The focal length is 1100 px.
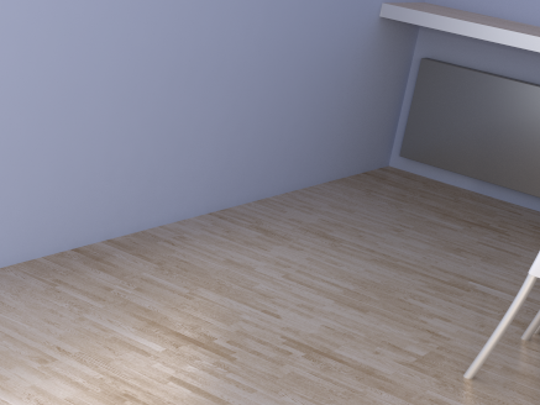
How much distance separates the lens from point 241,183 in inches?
184

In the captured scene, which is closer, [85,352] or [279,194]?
[85,352]

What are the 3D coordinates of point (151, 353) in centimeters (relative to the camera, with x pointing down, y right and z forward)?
(43, -34, 311)

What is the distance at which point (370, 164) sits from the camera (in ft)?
18.6

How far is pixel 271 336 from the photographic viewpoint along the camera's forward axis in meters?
3.38

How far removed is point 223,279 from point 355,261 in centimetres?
66

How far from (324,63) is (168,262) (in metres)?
1.49

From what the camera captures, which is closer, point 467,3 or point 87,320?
point 87,320

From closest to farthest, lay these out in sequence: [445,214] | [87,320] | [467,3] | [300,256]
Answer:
[87,320]
[300,256]
[445,214]
[467,3]

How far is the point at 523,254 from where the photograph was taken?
15.4ft

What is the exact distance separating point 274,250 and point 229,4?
939 mm

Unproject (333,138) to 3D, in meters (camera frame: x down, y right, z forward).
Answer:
(-0.29, 0.29, 5.24)

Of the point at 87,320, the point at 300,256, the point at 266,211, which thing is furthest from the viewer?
the point at 266,211

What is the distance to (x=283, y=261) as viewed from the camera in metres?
4.09

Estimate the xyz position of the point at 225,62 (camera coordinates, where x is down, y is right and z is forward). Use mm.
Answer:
(-537, -175, 4299)

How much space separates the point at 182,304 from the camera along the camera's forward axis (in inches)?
138

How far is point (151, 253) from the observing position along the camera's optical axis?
12.9 feet

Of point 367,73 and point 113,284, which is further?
point 367,73

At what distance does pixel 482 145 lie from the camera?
18.0 ft

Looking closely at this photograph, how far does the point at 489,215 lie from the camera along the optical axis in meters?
5.23

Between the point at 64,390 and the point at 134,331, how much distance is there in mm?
472

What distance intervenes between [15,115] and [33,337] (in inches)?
29.3

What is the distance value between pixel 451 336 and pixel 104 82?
1438 mm
